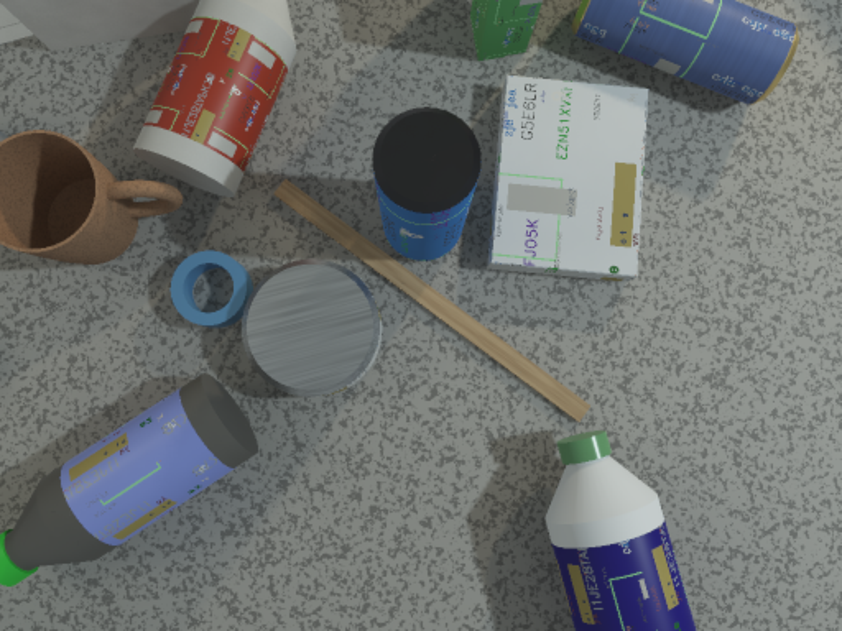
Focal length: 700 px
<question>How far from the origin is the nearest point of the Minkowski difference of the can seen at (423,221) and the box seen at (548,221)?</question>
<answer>2 cm</answer>
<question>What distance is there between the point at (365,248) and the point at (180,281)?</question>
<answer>12 cm</answer>
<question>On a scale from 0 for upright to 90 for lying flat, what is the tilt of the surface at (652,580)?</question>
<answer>73 degrees</answer>
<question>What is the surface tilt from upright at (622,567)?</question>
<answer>82 degrees</answer>
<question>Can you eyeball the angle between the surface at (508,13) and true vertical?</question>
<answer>0 degrees</answer>
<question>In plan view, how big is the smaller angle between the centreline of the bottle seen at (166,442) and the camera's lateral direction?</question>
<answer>34 degrees</answer>
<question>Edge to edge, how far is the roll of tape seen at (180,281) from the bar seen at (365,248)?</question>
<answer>5 cm</answer>
